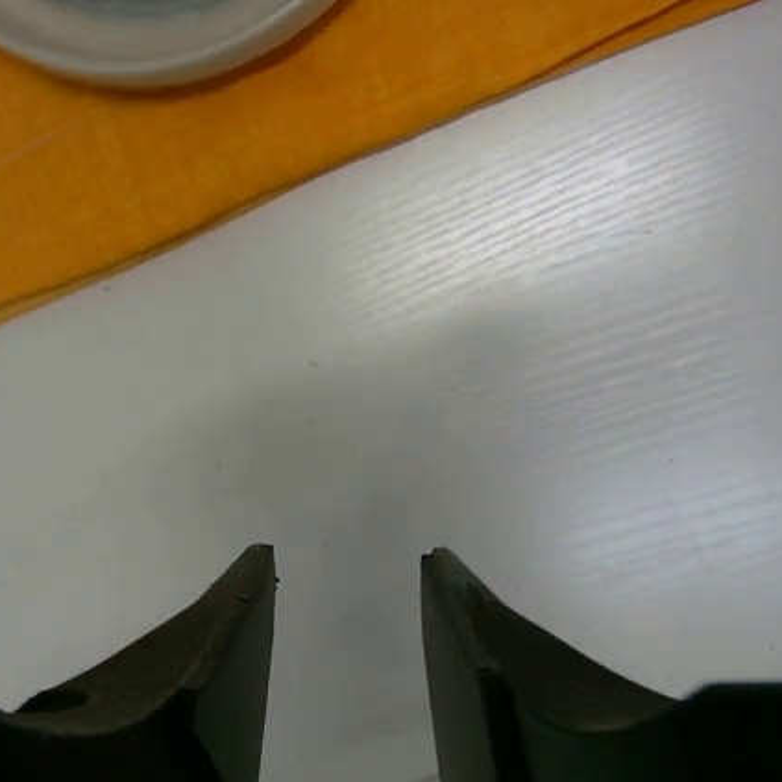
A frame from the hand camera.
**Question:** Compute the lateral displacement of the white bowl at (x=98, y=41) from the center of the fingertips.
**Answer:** 7.7 centimeters left or so.

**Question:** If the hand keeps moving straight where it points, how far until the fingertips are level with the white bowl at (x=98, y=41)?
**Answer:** Roughly 16.2 centimeters ahead of the tips.

